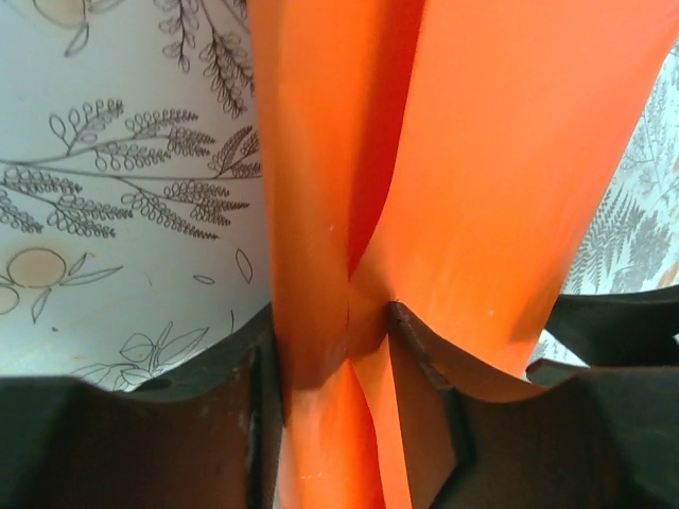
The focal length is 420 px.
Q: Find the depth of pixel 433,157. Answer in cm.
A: 15.5 cm
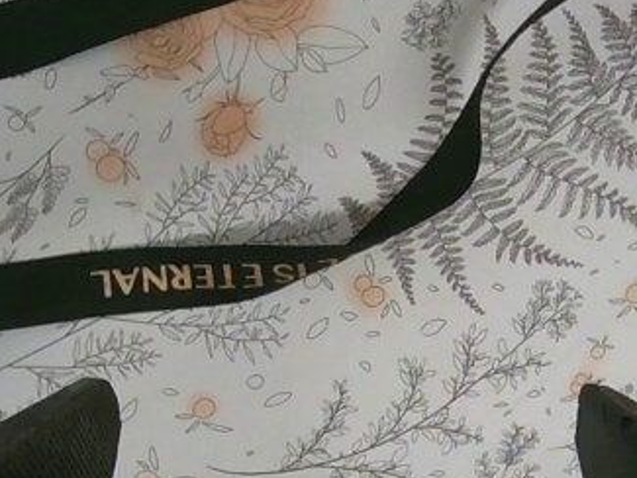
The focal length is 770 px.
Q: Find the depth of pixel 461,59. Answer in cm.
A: 29.3 cm
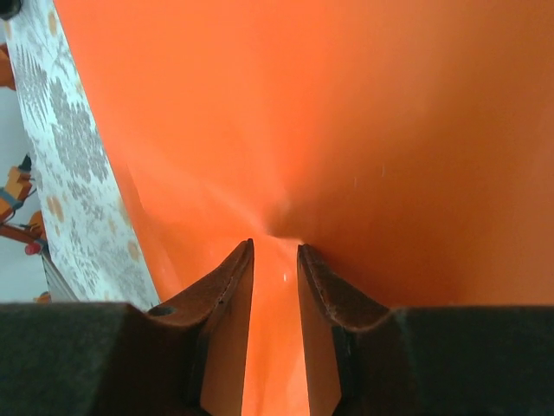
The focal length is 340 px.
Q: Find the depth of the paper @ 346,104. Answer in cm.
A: 11.9 cm
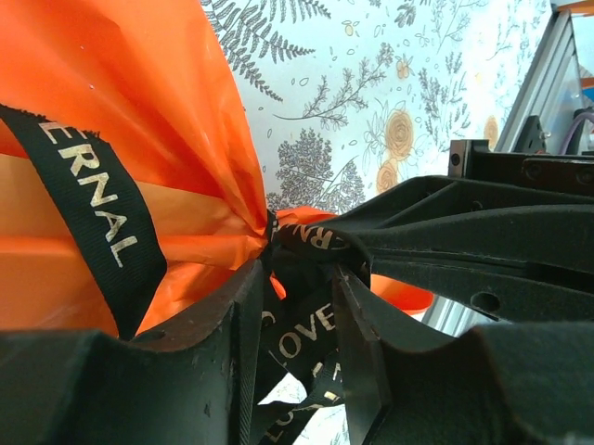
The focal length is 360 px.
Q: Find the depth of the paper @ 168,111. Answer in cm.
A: 12.8 cm
